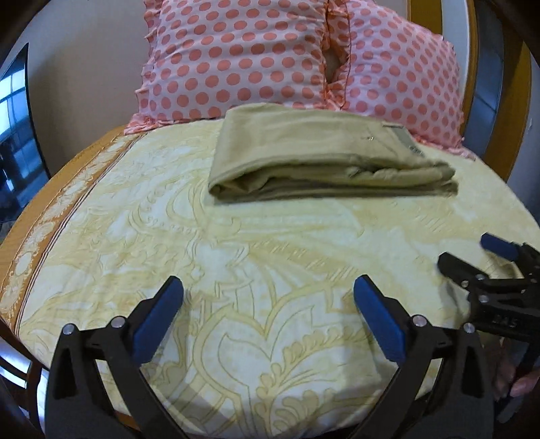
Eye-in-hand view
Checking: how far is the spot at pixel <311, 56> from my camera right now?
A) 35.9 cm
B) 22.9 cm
A
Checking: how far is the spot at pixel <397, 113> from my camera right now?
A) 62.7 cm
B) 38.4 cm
B
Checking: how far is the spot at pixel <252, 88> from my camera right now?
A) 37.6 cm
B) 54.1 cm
A
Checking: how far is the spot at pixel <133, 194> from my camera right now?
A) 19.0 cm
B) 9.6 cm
A
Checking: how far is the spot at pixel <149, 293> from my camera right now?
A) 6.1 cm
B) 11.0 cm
B
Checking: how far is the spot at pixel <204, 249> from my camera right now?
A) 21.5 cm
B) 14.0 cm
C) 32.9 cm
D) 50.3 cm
B
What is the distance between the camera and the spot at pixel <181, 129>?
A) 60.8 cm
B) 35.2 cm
B
